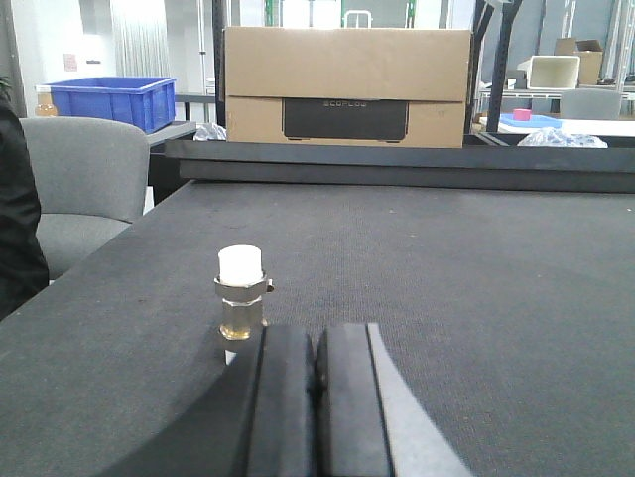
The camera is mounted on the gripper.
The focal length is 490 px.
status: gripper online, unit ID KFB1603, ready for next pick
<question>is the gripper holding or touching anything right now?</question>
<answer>No, nothing</answer>
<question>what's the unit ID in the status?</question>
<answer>KFB1603</answer>
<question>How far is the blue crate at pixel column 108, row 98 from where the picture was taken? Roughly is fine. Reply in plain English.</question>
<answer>From the lens, the blue crate at pixel column 108, row 98 is about 1.37 m away.</answer>
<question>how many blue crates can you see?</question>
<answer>Just one</answer>
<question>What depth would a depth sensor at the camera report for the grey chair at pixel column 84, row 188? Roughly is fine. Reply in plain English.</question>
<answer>The range from the camera to the grey chair at pixel column 84, row 188 is 1.07 m.</answer>
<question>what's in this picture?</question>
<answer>A small metal fitting with a white top stands on a dark table in front of dark gripper fingers, with a blue crate, cardboard boxes and grey seating in the background.</answer>
